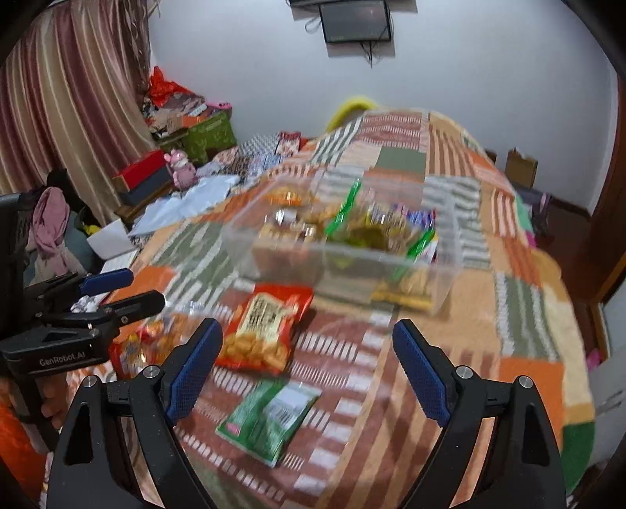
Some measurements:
| viewer distance to the spot at pixel column 375, row 250 (centimeters) | 23.8 |
| camera-nearest of the spot at pixel column 128, row 182 and the spot at pixel column 354, row 239 | spot at pixel column 354, row 239 |
| the spot at pixel column 236, row 284 z-depth (centimeters) | 30.3 |
| the spot at pixel column 128, row 182 / the spot at pixel column 207, row 426 distance (centimeters) | 115.7 |
| the spot at pixel column 272, row 156 or the spot at pixel column 207, row 426 nearer camera | spot at pixel column 207, row 426 |
| distance camera to the spot at pixel column 225, row 380 (centimeters) | 20.2 |
